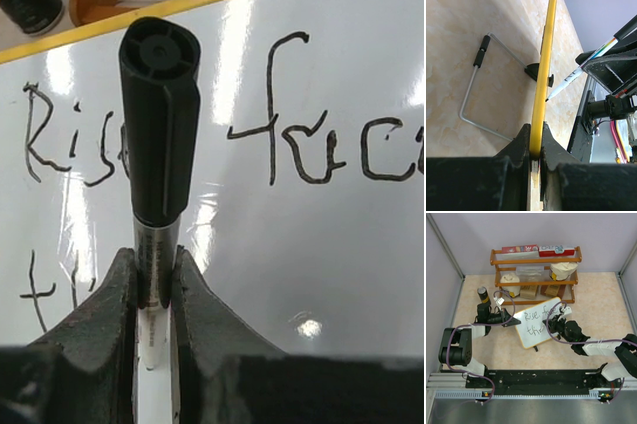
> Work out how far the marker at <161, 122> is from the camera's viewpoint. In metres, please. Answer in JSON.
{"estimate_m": 0.073}
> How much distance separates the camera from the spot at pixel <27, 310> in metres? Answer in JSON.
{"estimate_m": 0.226}
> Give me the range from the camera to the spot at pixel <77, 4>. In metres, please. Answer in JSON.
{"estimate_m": 0.405}
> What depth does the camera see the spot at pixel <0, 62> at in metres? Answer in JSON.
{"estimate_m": 0.206}
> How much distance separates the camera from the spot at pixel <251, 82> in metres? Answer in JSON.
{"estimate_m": 0.170}
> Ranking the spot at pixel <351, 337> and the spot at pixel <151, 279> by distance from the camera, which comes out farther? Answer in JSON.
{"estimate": "spot at pixel <351, 337>"}
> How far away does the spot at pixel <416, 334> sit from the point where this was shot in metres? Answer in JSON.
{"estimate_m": 0.167}
